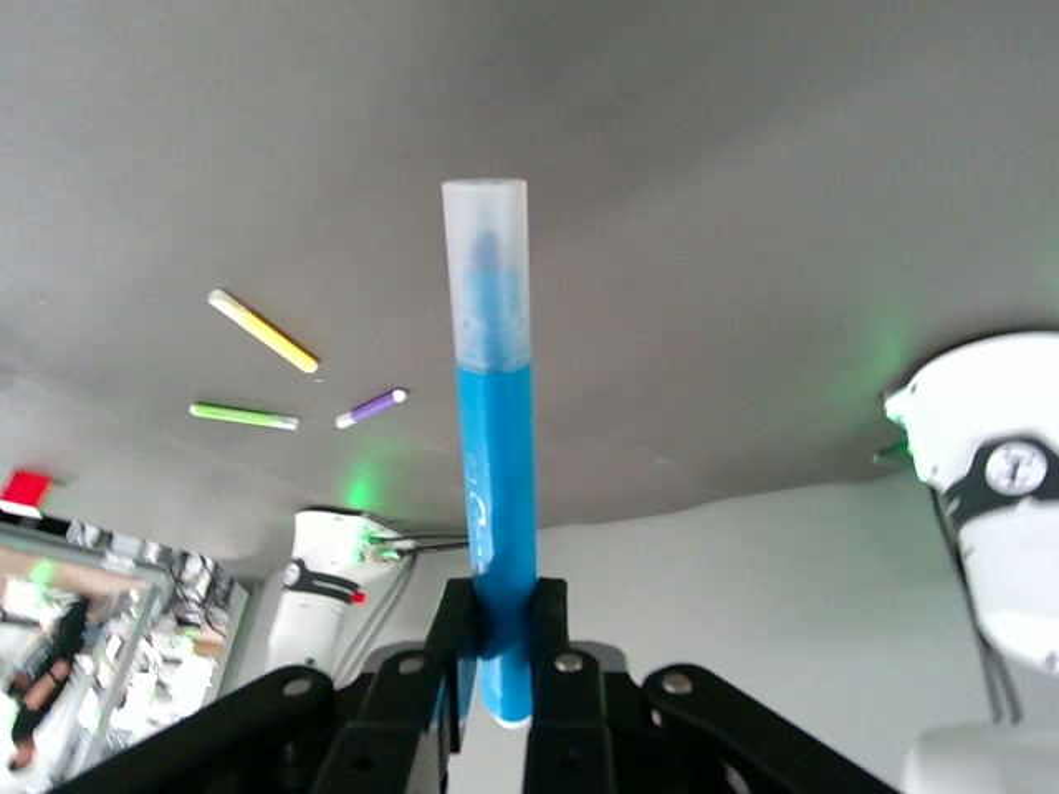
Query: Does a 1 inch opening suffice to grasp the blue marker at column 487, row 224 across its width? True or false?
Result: True
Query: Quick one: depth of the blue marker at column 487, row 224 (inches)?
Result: 4.5
